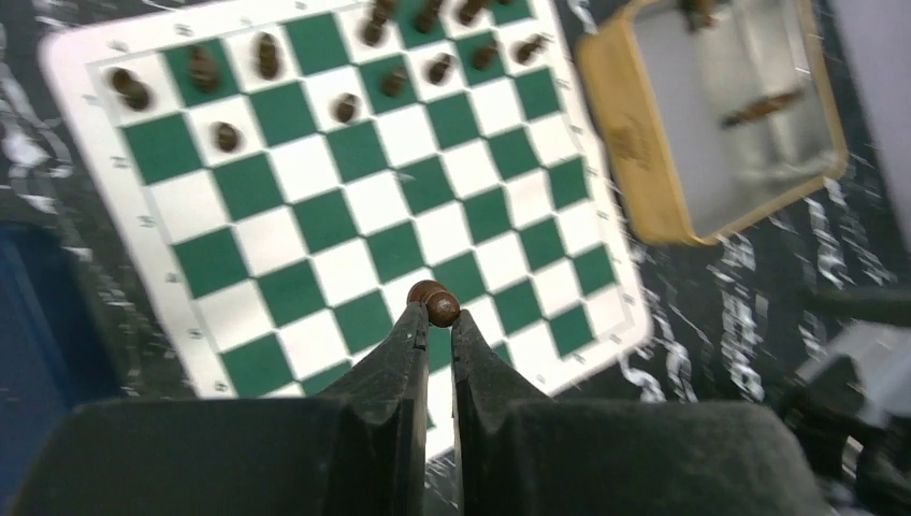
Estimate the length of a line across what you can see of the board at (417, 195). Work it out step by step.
Physical span: about 35.3 cm
Opposite edges: (104, 200), (610, 193)
Span in pixels = sqrt((610 - 104)^2 + (200 - 193)^2) = 506 px
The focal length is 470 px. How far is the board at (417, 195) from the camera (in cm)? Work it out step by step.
Depth = focal length * physical span / span in pixels = 470 * 35.3 / 506 = 32.8 cm
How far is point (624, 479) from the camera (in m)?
0.03
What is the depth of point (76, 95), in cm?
26.4
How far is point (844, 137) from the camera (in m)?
0.48
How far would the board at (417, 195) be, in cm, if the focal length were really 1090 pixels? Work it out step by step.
Depth = focal length * physical span / span in pixels = 1090 * 35.3 / 506 = 76.0 cm
